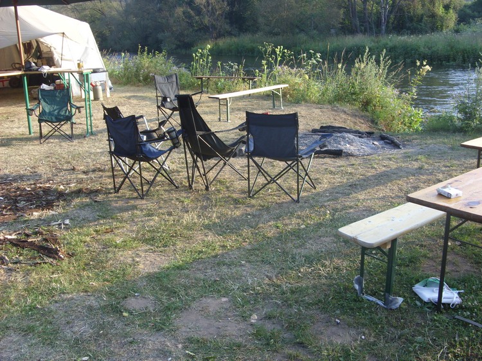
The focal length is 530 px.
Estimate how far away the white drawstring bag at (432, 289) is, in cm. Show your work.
Opposite edges: (412, 289), (461, 298)
True size ≈ 33.2 cm
Size in the image = √((461 - 412)² + (298 - 289)²) = 50 px
Distance from the camera = focal length · true size / size in the image = 530 · 33.2 / 50 = 351.9 cm
